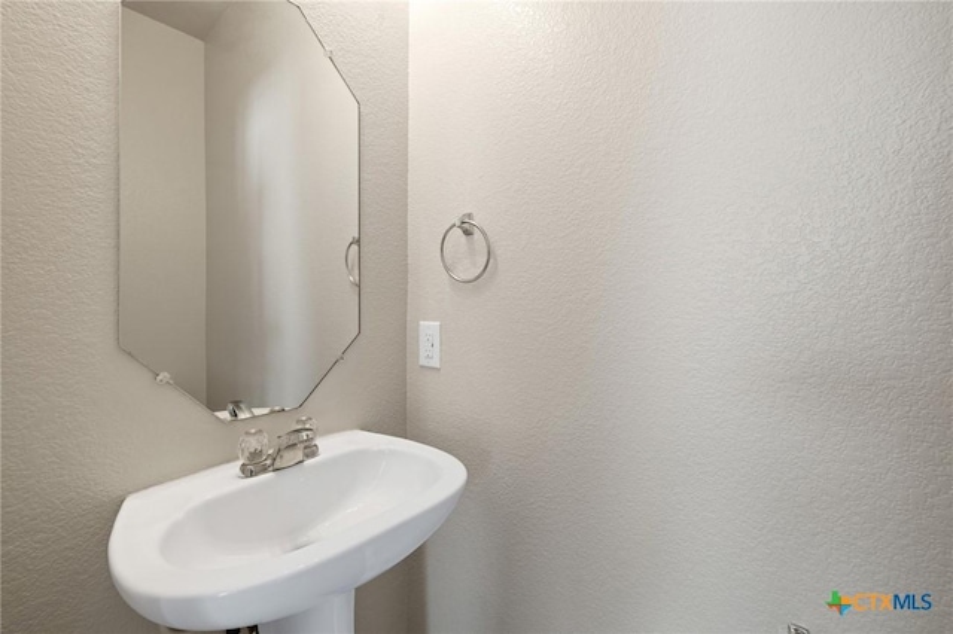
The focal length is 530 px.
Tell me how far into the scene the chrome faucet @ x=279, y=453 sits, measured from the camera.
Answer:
1039 mm
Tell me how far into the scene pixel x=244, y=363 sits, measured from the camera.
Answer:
1099 mm
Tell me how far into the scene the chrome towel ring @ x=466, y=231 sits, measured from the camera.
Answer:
1281 mm
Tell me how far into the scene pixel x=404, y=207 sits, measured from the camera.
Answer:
1418 mm
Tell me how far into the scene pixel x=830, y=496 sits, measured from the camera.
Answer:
901 mm
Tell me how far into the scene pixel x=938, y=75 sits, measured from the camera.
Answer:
826 mm
